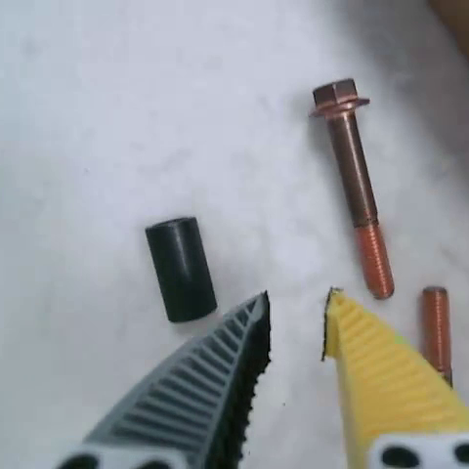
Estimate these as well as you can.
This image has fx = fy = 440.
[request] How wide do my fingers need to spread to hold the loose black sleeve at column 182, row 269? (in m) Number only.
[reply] 0.018
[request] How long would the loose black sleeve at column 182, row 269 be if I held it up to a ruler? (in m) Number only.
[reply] 0.036
